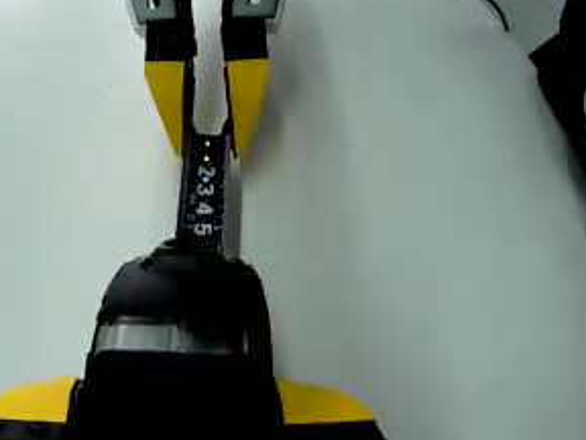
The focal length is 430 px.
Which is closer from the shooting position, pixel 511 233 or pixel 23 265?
pixel 23 265

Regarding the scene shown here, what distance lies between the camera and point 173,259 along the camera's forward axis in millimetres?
105

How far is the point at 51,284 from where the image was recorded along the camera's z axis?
17.3 cm

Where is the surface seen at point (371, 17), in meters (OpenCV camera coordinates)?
(0.080, -0.183, 0.364)

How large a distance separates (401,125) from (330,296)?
0.450 feet

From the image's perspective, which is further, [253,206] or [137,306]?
[253,206]

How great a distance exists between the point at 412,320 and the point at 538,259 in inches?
4.03

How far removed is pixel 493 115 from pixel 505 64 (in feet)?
0.327

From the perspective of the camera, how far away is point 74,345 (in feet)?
0.525

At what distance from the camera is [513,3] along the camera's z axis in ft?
5.606

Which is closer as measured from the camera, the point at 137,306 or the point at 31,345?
the point at 137,306

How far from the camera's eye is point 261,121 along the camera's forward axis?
25.6 cm

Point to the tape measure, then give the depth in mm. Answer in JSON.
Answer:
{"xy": [180, 373], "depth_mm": 83}

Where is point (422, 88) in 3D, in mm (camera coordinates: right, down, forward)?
(102, -96, 307)

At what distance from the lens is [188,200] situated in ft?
0.628

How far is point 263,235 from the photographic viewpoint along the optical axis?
0.210 m

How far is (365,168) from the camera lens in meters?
0.248
